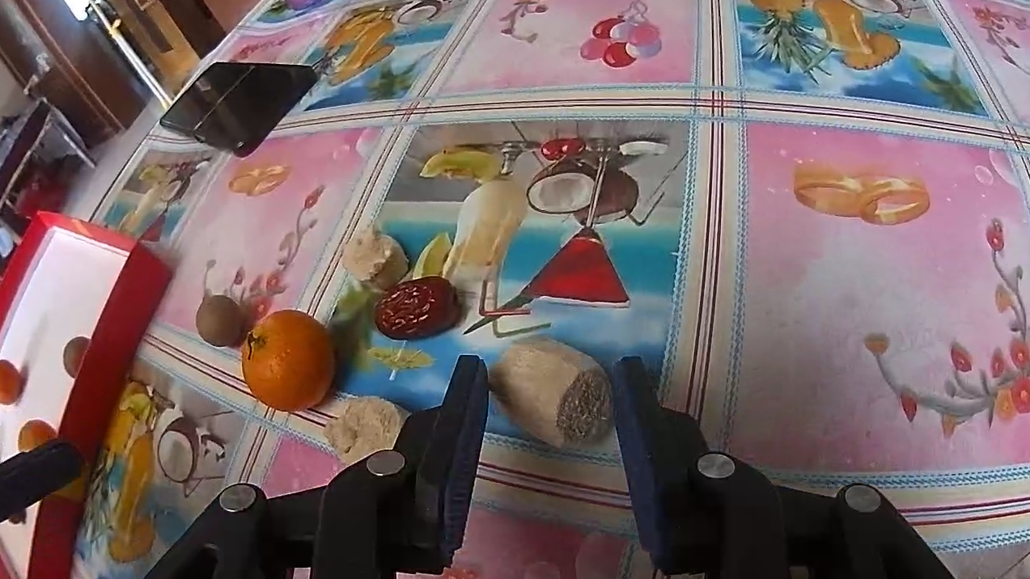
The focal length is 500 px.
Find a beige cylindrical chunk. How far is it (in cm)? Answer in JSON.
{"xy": [553, 400], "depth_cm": 11.4}
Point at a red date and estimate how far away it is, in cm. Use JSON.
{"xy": [419, 307], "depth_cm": 15.4}
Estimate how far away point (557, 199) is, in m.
0.18
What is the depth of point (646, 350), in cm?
14.2
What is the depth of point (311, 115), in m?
0.27
